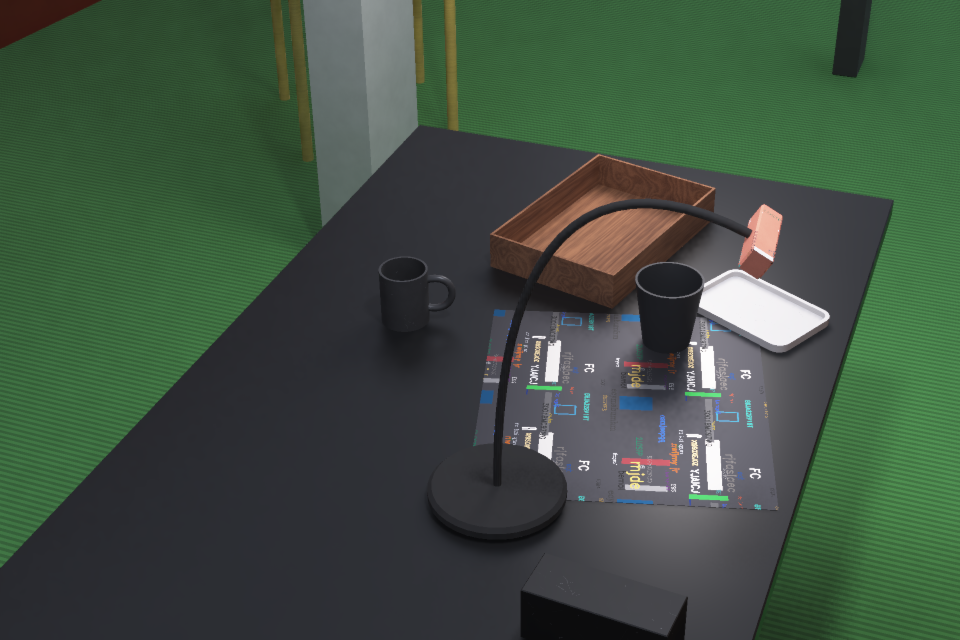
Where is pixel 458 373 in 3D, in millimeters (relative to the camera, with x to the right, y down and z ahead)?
(-28, 69, 1902)

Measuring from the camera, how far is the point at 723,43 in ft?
14.217

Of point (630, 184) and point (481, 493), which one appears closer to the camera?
point (481, 493)

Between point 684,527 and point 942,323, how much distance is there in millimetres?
1631

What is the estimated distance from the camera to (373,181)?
2.344 meters

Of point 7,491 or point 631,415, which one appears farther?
point 7,491

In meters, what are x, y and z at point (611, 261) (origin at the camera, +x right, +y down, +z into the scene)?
(0.188, -0.084, 2.122)

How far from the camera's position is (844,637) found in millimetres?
2345

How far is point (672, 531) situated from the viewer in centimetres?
164.3

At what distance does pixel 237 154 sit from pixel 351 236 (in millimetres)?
1670

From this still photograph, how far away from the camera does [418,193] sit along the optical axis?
230.8cm

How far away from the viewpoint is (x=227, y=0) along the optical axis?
4.682m

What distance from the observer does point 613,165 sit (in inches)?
89.90

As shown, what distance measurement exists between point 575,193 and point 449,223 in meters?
0.201

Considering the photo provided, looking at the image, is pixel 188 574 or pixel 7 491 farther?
pixel 7 491

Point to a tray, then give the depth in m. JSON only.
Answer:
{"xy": [760, 311], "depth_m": 2.007}

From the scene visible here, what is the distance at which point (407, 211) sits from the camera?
2261 millimetres

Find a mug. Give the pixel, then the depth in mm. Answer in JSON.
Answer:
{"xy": [409, 293], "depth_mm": 1952}

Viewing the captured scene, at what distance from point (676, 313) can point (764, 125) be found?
2112mm
